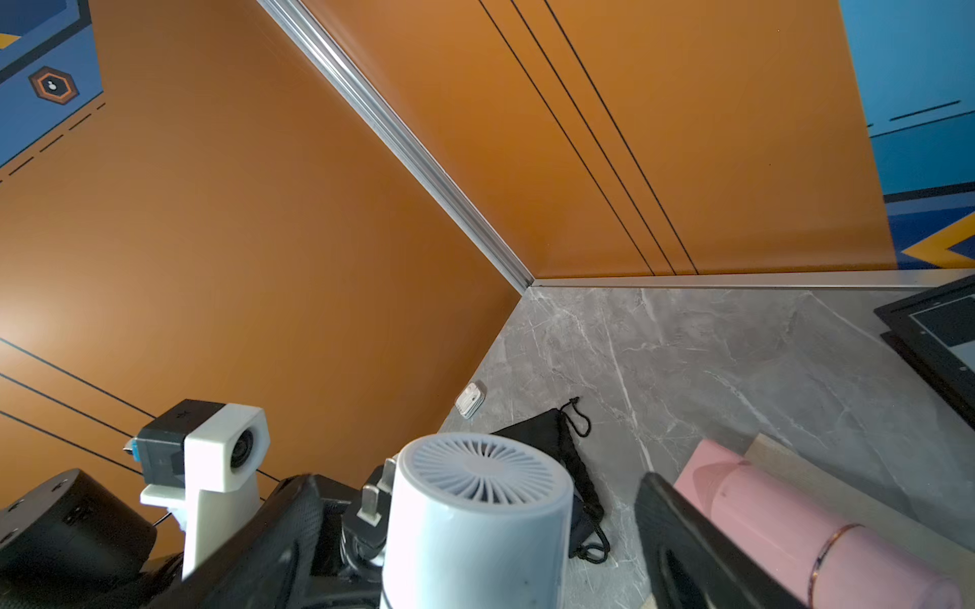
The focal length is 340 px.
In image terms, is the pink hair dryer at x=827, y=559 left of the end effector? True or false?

false

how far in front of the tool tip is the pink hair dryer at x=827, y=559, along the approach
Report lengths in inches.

2.5in

